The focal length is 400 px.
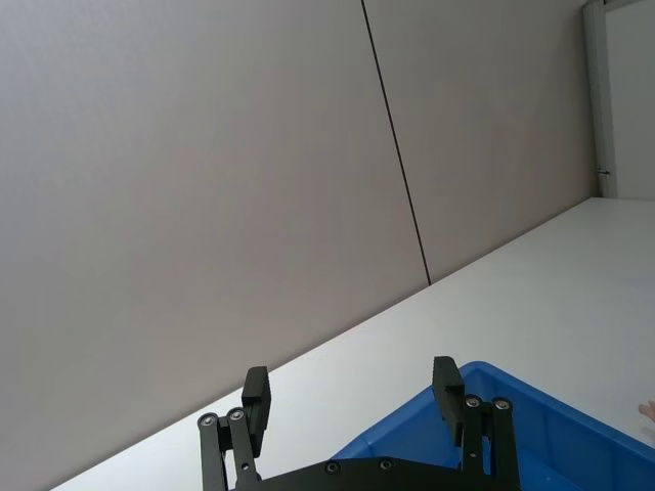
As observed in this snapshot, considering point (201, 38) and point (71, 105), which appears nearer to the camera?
point (71, 105)

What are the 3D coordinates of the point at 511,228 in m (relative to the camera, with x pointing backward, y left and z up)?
(-0.708, -0.320, 0.019)

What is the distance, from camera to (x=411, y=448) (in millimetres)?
310

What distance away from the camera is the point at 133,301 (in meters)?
0.440

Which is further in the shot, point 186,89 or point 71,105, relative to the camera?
point 186,89

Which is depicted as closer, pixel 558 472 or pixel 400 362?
pixel 558 472

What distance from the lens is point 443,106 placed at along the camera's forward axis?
60.6 cm

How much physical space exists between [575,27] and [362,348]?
25.92 inches

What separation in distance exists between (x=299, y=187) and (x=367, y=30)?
0.232m

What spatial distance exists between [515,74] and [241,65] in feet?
1.481

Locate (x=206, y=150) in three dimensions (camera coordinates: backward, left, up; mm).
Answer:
(-459, 140, 101)

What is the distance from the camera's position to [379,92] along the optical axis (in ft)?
1.825

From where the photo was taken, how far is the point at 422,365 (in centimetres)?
46.0

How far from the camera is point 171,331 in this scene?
46.4 centimetres

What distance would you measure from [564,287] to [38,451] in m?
0.647

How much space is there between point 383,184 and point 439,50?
0.215m

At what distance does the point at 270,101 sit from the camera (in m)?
0.490

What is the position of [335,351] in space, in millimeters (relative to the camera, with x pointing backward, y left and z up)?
(-518, -8, -144)

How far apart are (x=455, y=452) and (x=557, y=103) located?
0.631 metres

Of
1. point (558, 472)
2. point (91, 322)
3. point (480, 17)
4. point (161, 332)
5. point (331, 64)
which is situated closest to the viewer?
point (558, 472)

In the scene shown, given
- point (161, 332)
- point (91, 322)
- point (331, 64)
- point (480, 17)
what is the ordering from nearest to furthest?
point (91, 322), point (161, 332), point (331, 64), point (480, 17)

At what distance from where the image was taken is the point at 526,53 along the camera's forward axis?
0.655m

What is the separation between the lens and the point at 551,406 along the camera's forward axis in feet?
0.930
